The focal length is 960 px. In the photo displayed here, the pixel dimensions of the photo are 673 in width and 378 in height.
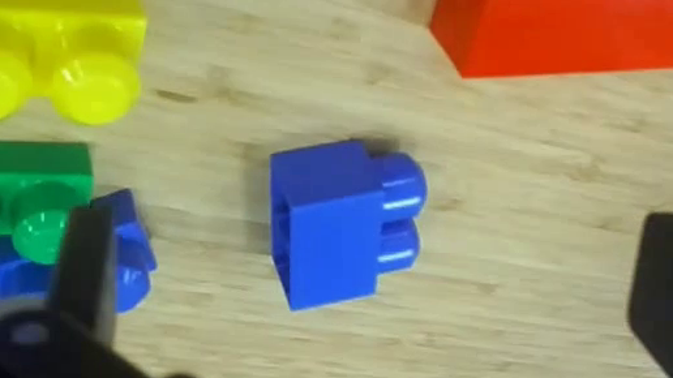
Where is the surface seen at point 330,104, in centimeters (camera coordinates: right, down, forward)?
(-0.3, -3.3, 37.9)

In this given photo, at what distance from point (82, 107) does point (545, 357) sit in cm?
37.4

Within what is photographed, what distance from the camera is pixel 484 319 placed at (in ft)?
1.724

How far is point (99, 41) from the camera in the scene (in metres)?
0.270

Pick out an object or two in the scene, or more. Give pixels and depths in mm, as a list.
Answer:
- blue block (329, 240): 389 mm

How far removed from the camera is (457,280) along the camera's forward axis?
1.617 ft

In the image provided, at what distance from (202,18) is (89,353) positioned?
235 mm

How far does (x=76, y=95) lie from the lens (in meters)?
0.267

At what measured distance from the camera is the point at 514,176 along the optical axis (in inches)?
17.52

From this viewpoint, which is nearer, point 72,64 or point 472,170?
point 72,64

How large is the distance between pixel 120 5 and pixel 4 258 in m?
0.138

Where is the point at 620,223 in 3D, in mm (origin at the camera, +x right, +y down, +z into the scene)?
(137, 16, 494)

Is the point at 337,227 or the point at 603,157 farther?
the point at 603,157

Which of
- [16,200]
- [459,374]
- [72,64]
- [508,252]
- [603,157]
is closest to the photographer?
[72,64]

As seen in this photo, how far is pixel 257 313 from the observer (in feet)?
1.533

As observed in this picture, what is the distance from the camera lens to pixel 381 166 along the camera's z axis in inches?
15.22

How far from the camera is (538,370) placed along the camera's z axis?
579 mm

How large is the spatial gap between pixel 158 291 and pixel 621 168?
22.0cm
